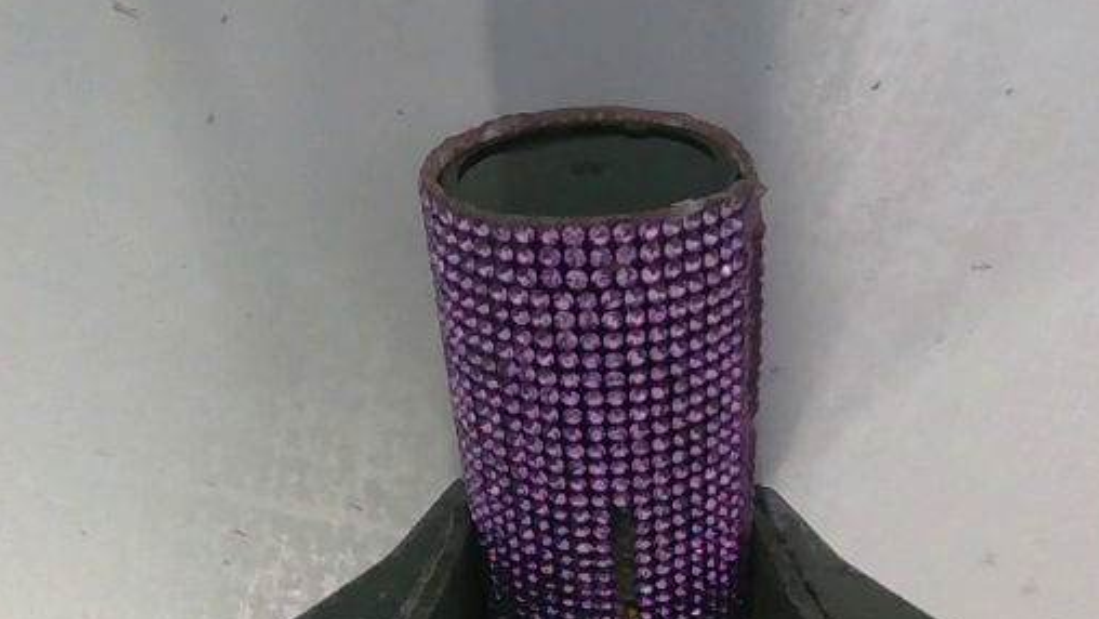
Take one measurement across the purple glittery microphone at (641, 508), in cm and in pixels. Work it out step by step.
Physical size ≈ 3.4 cm
Endpoints: (470, 508), (751, 508)
Size in pixels = 751 - 470 = 281 px
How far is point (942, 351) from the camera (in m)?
0.140
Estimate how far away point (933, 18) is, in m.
0.111
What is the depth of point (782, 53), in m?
0.113
